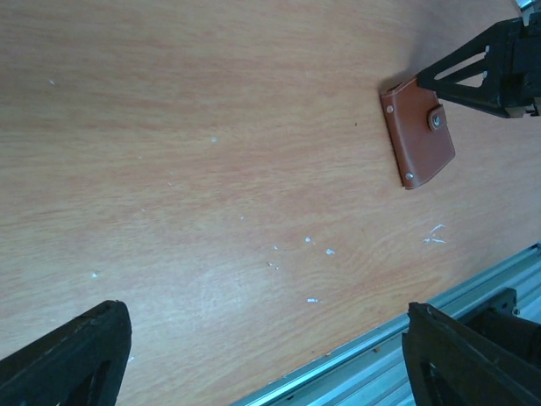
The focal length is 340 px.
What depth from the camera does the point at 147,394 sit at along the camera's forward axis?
22.5 cm

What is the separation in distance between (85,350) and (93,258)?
0.137 metres

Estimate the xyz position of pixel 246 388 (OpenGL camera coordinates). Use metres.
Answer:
(-0.019, -0.147, -0.270)

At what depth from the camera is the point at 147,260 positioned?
218 millimetres

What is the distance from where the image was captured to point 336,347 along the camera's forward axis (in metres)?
0.327

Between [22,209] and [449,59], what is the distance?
0.353 m

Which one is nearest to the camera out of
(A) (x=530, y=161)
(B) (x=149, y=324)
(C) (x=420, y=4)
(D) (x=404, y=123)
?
(B) (x=149, y=324)

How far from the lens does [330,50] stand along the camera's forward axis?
0.957 ft

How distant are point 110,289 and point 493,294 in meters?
0.522

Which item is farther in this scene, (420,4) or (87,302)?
(420,4)

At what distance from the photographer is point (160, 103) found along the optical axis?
0.703 feet

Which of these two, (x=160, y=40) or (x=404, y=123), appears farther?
(x=404, y=123)

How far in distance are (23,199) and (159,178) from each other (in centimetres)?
7.3

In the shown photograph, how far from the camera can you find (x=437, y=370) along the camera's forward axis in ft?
0.275

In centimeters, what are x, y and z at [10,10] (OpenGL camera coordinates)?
(-13.1, 9.7, -16.8)

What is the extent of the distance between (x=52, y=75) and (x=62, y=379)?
169 millimetres

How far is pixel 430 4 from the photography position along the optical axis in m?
0.368

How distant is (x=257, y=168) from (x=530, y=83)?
8.73 inches

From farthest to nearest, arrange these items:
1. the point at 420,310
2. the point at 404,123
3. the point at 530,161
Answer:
1. the point at 530,161
2. the point at 404,123
3. the point at 420,310

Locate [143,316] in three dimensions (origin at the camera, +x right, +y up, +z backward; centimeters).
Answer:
(-8.2, -7.3, -21.9)

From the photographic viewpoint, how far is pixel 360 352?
351 millimetres

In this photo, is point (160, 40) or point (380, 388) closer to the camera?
point (160, 40)

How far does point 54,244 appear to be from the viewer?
187mm
